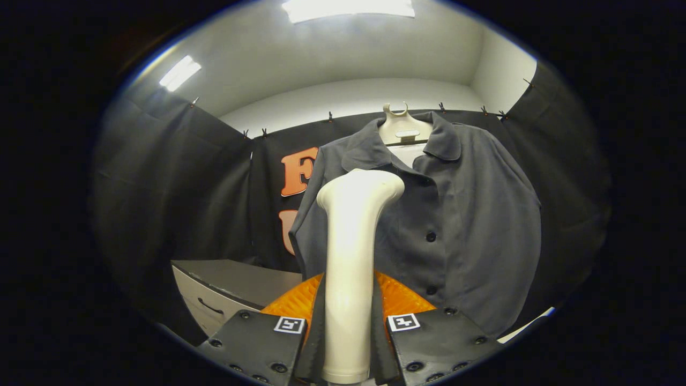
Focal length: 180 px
From the camera, how far is the dark grey buttoned shirt at <455, 214>, in centimeters? Digits only. 23.5
Can you see whether the garment steamer at <351, 257> or the grey cabinet at <230, 289> is farther from the camera? grey cabinet
From the grey cabinet at <230, 289>, how far is the spot at pixel <304, 136>, in centimeters? Digits only. 114.6
